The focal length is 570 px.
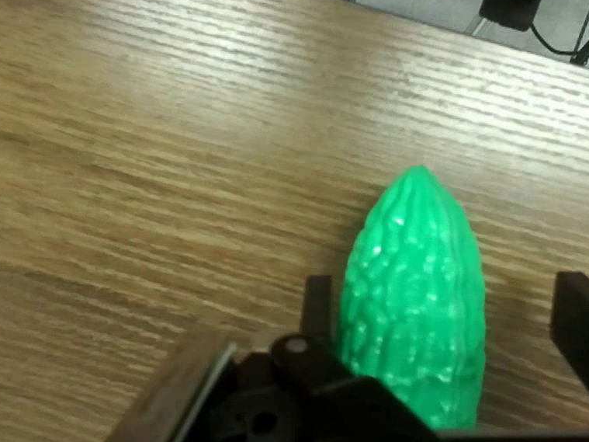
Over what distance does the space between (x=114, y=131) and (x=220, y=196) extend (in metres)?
0.041

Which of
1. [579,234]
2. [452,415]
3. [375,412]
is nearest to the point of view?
[375,412]

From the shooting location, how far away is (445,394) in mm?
152

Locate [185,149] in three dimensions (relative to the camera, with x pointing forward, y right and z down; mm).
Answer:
(199, -37, -24)

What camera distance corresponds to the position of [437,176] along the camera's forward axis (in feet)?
0.629

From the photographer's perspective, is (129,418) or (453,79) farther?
(453,79)

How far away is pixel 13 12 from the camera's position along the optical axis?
0.203m

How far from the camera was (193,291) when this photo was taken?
200 millimetres

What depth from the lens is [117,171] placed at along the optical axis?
0.201 m

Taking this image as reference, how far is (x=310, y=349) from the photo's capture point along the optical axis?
4.66 inches

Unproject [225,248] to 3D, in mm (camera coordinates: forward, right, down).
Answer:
(199, -23, 10)

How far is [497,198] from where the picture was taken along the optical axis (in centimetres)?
19.1

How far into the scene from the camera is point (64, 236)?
20.3 cm

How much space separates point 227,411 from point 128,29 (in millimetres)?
141

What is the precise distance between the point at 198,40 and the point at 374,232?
90mm

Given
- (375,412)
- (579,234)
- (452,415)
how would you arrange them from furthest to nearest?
(579,234) → (452,415) → (375,412)

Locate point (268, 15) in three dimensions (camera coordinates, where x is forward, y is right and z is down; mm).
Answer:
(197, -8, -69)

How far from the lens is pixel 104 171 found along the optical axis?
202mm

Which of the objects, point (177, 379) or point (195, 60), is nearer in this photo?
point (177, 379)

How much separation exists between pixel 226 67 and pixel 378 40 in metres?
0.052

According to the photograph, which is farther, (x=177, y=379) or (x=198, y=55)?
(x=198, y=55)

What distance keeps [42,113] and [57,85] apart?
0.011 m

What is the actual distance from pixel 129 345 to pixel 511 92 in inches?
6.19
